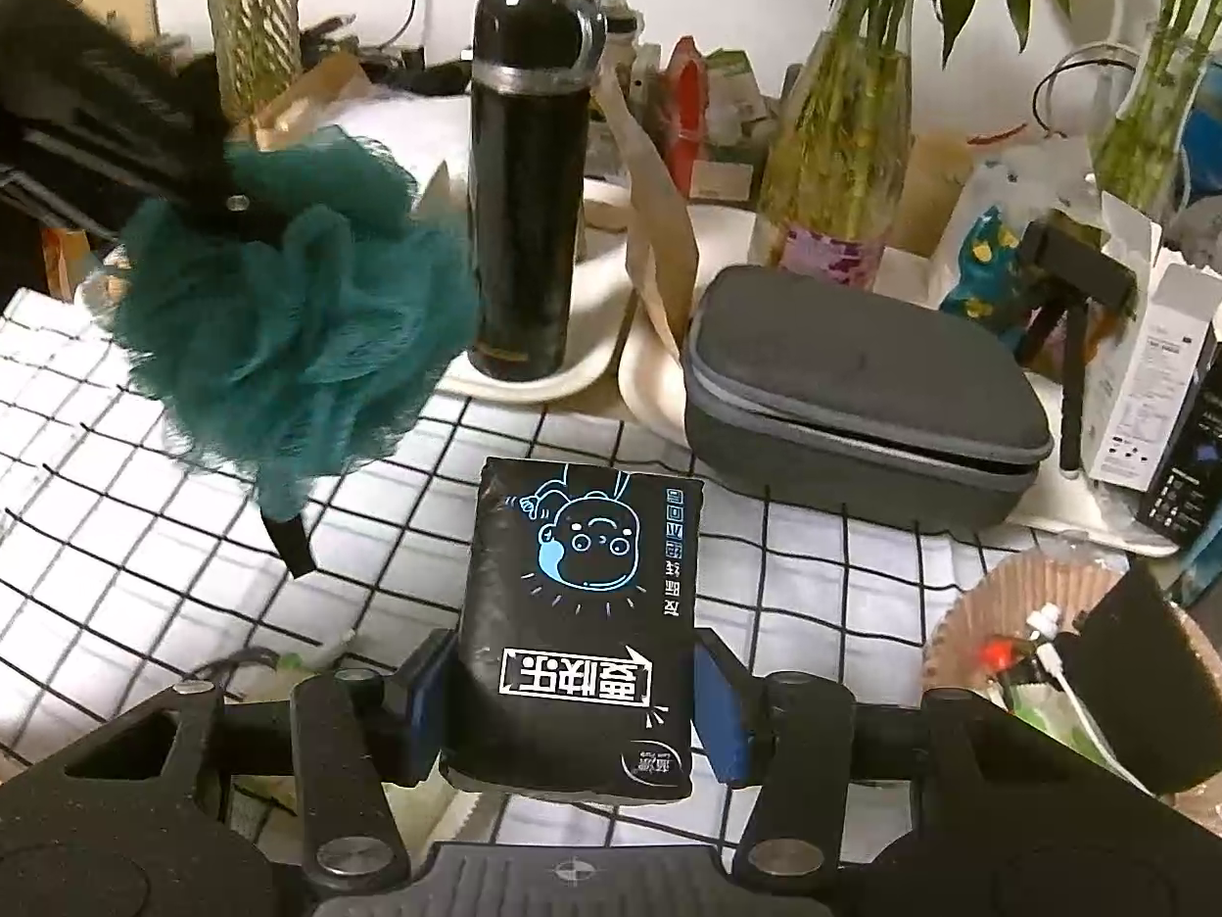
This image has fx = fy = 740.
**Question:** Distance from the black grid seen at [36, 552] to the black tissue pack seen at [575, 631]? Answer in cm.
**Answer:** It's about 37 centimetres.

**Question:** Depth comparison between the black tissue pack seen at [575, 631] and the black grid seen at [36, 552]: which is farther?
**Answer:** That's the black grid.

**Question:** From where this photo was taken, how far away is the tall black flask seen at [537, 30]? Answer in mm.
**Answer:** 300 millimetres.

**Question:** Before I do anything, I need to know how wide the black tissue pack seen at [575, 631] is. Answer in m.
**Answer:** 0.04 metres

